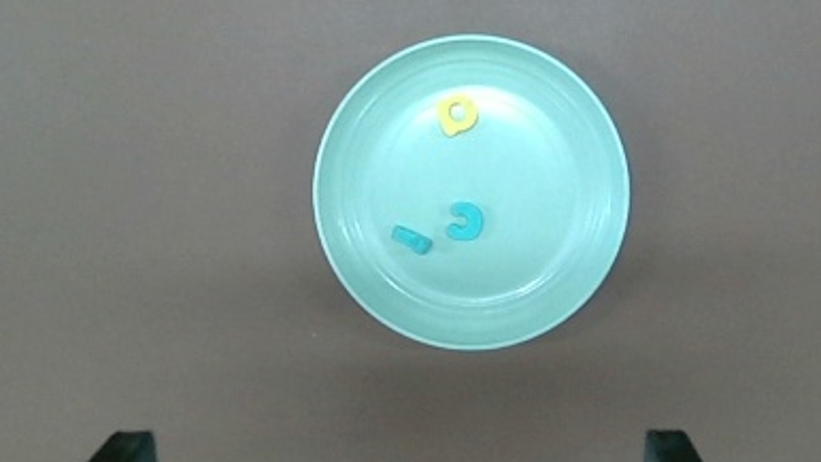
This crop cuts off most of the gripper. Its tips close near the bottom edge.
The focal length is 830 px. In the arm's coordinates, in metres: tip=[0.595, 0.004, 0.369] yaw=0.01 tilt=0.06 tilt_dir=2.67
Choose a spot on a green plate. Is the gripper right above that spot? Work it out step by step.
Green plate: at (471, 186)
Where the gripper would land: (468, 197)
Gap right in the image ≈ 0.001 m
Gap up in the image ≈ 0.007 m
Image right, in the arm's axes = (cos(yaw), sin(yaw)) = (cos(0.01), sin(0.01)) = (1.000, 0.010)
Image up, in the arm's axes = (-sin(yaw), cos(yaw)) = (-0.010, 1.000)
Move = gap right * image right + gap up * image up = 0.001 * (1.000, 0.010) + 0.007 * (-0.010, 1.000) = (0.001, 0.007) m
New position = tip + move = (0.595, 0.004) + (0.001, 0.007) = (0.596, 0.011) m
Length of the move = sqrt(0.001^2 + 0.007^2) = 0.007 m
Lined up (within 0.02 m)? 0.007 < 0.02, so yes
